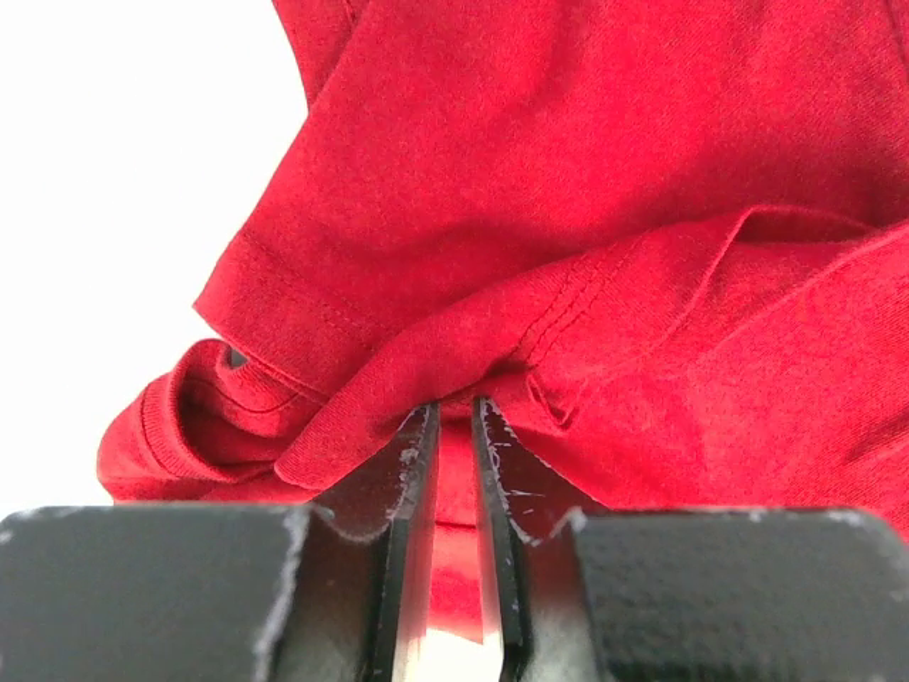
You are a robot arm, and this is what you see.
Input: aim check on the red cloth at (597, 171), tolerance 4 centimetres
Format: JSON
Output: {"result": false}
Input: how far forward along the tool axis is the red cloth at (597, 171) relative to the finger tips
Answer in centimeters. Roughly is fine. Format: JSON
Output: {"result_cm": 3}
